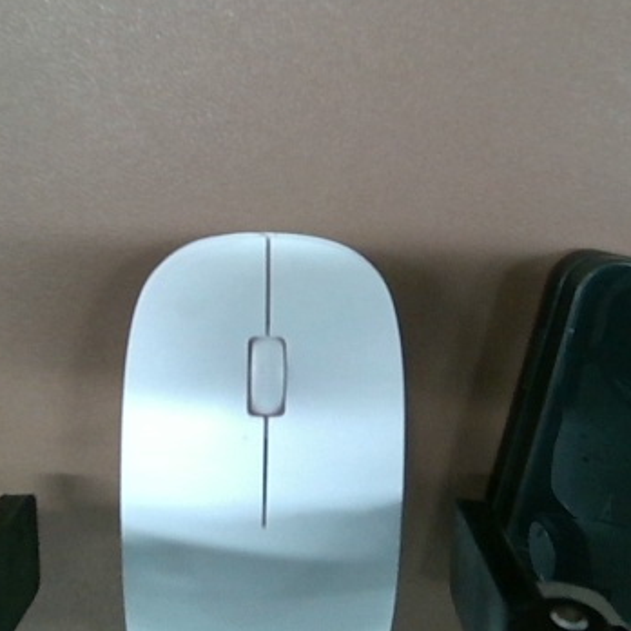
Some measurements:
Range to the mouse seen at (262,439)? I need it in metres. 0.144
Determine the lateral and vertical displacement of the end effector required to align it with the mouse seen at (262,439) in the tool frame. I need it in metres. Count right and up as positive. (0.005, 0.025)
